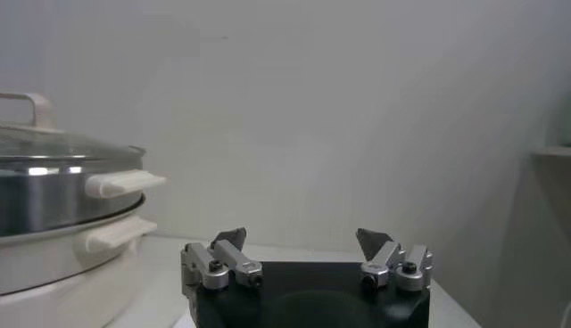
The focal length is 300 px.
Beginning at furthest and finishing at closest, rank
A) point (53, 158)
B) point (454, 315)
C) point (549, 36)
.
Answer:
1. point (549, 36)
2. point (454, 315)
3. point (53, 158)

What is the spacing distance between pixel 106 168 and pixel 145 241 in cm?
37.8

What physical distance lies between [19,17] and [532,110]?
1130mm

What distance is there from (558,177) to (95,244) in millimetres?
866

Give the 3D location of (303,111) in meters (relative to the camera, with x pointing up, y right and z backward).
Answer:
(0.121, 0.033, -0.646)

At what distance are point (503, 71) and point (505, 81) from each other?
0.021m

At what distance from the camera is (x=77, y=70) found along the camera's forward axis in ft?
2.142

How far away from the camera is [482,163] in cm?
64.7

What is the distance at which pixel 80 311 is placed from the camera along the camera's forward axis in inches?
12.43

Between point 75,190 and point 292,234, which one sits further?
point 292,234

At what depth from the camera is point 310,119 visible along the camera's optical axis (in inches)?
25.50

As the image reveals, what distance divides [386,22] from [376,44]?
48mm

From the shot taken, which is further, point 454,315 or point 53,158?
point 454,315

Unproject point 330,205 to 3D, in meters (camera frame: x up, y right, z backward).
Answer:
(-0.085, 0.094, -0.667)

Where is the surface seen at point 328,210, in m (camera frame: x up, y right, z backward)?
(-0.098, 0.090, -0.668)

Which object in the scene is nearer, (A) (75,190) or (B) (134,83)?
(A) (75,190)

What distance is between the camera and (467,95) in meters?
0.632

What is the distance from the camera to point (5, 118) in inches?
26.37

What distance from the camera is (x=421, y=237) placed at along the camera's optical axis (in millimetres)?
670

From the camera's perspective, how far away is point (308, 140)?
65.3 cm

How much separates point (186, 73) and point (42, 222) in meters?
0.453

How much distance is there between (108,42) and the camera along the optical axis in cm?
64.4

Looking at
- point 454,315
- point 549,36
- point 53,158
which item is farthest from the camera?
point 549,36
